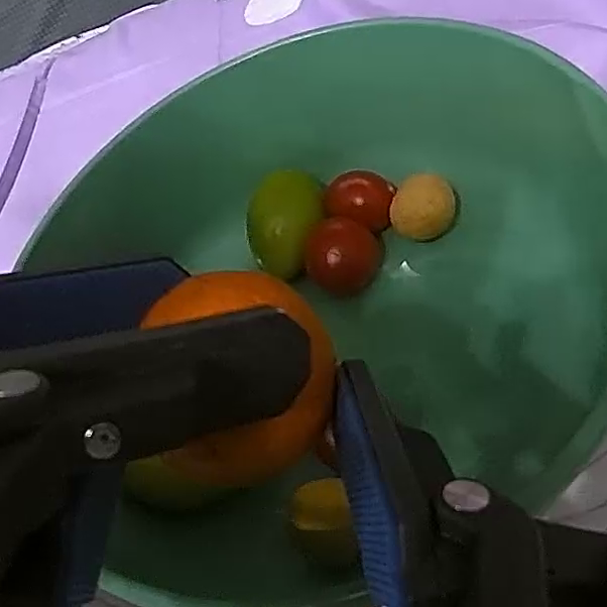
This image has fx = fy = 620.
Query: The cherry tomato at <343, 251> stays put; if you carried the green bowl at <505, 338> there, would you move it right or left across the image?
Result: left
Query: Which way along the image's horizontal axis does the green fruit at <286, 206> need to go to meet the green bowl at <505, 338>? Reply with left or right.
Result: right
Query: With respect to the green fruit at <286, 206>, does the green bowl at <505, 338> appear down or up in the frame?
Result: down
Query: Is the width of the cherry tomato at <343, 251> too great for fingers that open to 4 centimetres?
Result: no
